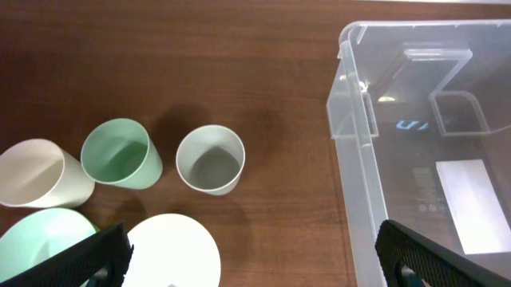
left/right distance from the fingertips to the green cup @ 121,160
Answer in mm. Roughly is fine. Reply in plain English. For the fingers to line up with the green cup @ 121,160, the hand should shift 187mm to the left.
left/right distance from the fingertips to the white cup @ 210,158
Answer in mm. Roughly is fine. Reply in plain English. For the fingers to line up with the white cup @ 210,158, the hand should shift 67mm to the left.
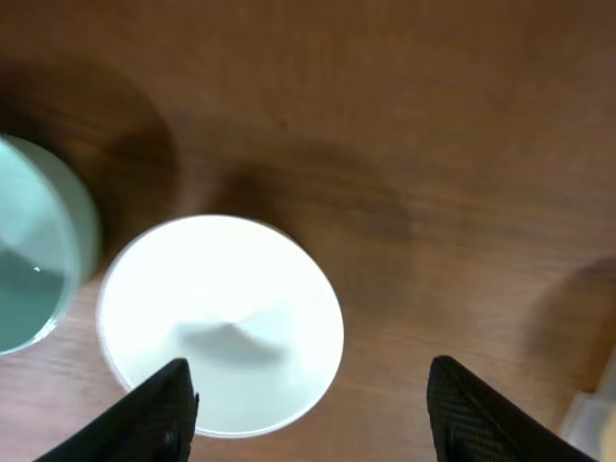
left/right distance from the fingertips to the pale blue-green bowl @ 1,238
Answer in mm. Roughly is fine. Reply in plain English. For the fingers to line up with the pale blue-green bowl, the hand should shift 189mm to the left.
